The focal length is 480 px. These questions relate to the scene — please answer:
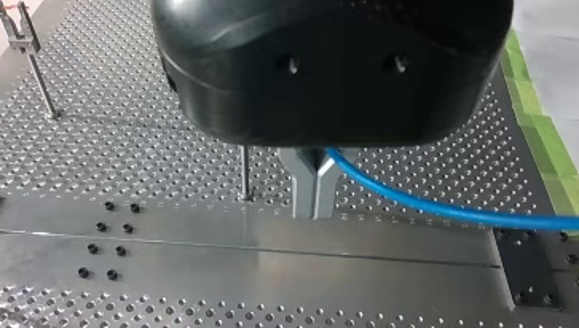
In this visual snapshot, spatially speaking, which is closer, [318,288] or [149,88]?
[318,288]

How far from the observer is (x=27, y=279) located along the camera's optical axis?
1.628 ft

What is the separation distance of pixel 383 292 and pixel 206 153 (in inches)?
11.29

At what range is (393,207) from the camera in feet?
1.93

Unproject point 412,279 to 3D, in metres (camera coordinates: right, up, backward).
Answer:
(0.132, -0.124, -0.521)

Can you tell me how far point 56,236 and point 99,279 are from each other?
8.1 centimetres

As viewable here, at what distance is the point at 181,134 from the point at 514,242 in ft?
1.43

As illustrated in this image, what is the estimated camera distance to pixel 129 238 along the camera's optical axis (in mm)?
538

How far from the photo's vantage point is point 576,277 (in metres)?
0.53

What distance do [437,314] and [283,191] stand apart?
0.734 ft

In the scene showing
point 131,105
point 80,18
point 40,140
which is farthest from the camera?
point 80,18

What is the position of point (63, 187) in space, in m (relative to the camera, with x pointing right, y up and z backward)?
(-0.276, -0.028, -0.584)

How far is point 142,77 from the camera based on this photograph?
742 mm

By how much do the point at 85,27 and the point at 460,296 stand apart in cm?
71.9

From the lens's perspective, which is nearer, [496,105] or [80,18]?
[496,105]

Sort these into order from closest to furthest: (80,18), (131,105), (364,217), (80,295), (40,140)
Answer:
(80,295)
(364,217)
(40,140)
(131,105)
(80,18)

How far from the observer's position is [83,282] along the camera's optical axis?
49.7cm

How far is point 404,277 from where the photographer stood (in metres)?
0.52

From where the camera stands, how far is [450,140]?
2.216 feet

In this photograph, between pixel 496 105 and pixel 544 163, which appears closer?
pixel 544 163

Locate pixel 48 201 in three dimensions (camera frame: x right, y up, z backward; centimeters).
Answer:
(-28.5, -4.4, -56.7)

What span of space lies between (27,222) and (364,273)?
0.38 metres

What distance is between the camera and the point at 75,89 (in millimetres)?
713
